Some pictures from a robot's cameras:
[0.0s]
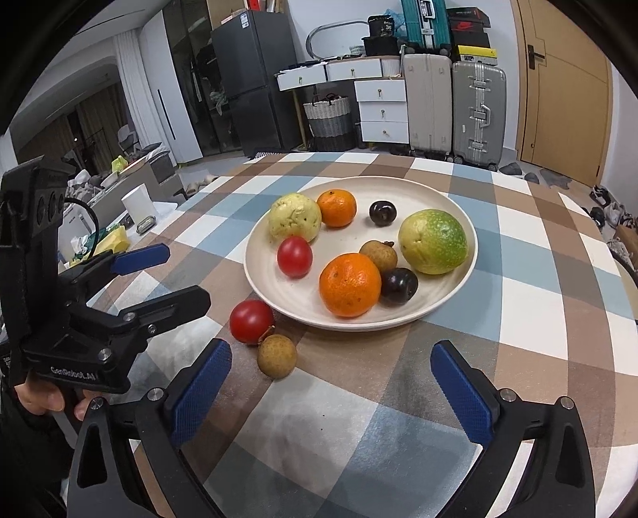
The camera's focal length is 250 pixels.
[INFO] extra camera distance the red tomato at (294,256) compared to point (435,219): 1.3 inches
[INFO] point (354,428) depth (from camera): 4.6 inches
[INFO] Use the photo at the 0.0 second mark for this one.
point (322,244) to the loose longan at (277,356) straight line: 4.8 inches
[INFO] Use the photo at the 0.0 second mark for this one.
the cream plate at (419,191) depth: 9.4 inches
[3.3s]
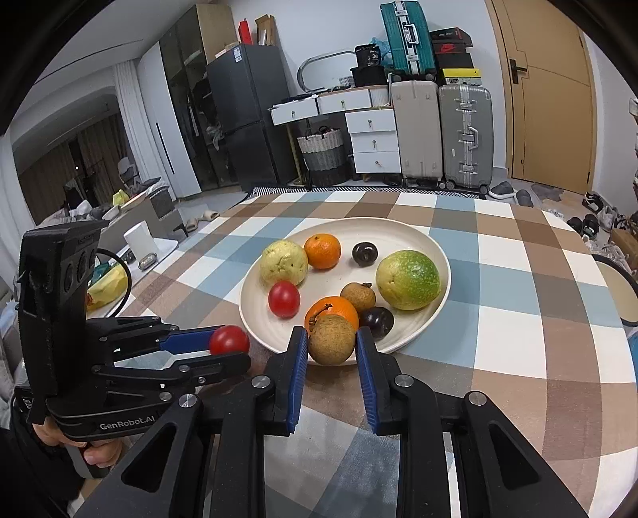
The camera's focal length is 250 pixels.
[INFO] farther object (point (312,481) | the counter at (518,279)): the counter at (518,279)
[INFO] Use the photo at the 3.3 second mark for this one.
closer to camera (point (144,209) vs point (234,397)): point (234,397)
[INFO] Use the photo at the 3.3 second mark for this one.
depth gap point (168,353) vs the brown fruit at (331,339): 3.7 inches
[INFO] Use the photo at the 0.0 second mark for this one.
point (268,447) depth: 4.5 inches
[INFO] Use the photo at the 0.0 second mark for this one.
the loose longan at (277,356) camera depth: 5.3 inches
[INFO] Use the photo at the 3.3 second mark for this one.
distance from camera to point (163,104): 76.8 inches
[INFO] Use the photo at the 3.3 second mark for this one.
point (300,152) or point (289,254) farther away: point (300,152)
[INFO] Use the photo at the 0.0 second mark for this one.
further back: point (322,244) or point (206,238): point (206,238)
